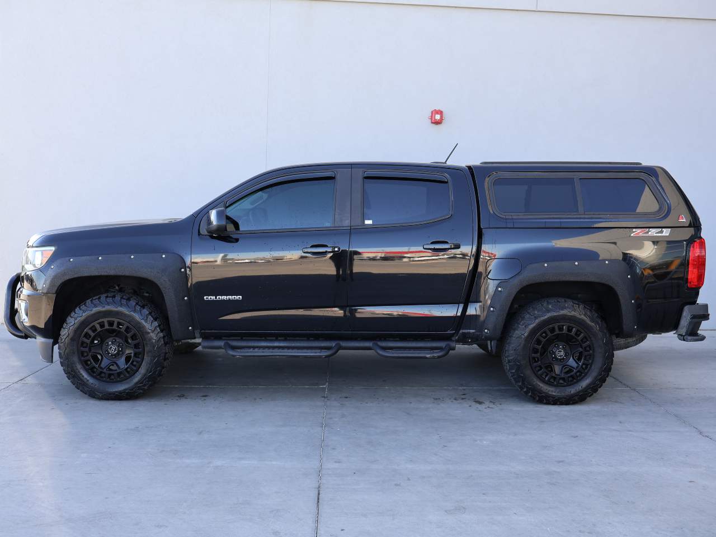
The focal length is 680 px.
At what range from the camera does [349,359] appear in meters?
7.13

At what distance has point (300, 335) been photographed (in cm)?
554

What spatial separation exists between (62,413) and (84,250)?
1.27 meters

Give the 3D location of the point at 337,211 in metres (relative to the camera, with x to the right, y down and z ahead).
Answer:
(-0.17, -0.47, 5.50)

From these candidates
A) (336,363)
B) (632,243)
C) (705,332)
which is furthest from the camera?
(705,332)

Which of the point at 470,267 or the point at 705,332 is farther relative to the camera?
the point at 705,332

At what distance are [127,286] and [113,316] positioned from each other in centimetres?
32

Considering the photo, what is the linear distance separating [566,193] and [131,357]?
3782 millimetres

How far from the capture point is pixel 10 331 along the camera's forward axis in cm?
572

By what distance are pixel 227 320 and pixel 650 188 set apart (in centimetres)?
360

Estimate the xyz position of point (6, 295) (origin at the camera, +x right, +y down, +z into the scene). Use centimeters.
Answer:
(-297, 23, 574)

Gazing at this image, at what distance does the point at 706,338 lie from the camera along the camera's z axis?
8.78m

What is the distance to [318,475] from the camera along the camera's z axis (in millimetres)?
4047

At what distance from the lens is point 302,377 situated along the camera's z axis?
631 cm

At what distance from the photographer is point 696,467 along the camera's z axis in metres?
4.26

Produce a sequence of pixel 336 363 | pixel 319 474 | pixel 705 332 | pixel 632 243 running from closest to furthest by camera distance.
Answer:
pixel 319 474, pixel 632 243, pixel 336 363, pixel 705 332

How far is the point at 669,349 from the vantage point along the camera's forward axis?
7910 millimetres

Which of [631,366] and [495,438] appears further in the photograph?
[631,366]

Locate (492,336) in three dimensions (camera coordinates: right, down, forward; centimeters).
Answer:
(108, 55, 545)

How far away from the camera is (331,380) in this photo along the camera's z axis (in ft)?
20.3

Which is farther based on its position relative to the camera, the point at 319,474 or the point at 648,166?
the point at 648,166

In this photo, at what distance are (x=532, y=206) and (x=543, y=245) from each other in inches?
14.4

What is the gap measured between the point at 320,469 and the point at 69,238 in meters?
2.87
